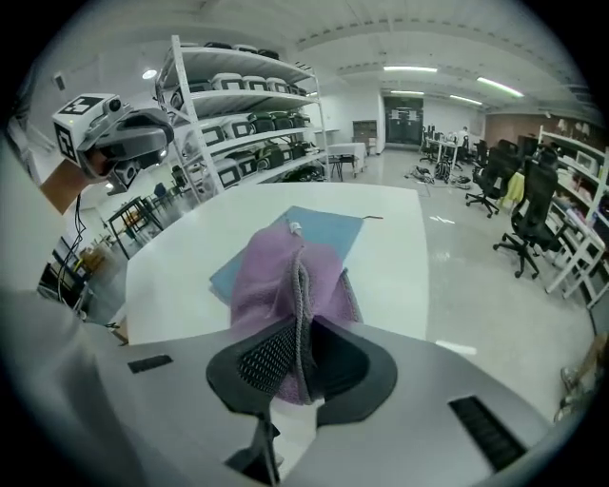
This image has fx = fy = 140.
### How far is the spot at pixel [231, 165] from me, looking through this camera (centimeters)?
108.0 centimeters

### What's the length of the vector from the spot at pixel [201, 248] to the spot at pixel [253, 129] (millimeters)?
1463 millimeters

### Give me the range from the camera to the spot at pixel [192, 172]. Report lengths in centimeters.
436.5 centimeters

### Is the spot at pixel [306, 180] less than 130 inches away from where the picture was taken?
yes

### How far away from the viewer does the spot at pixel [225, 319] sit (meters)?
0.150 meters

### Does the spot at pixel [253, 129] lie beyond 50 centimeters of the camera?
yes

